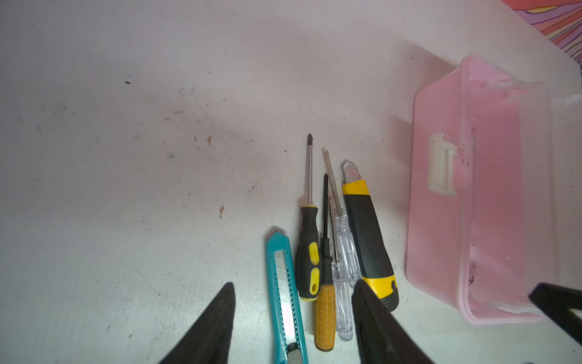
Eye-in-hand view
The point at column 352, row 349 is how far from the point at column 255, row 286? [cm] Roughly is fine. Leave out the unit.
13
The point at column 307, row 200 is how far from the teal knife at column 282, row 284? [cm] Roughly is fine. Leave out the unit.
8
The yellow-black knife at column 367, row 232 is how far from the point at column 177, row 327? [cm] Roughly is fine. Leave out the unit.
20
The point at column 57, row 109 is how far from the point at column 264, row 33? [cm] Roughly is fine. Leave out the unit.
19
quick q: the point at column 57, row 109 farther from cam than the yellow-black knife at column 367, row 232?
no
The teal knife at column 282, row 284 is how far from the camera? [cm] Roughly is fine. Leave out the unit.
20
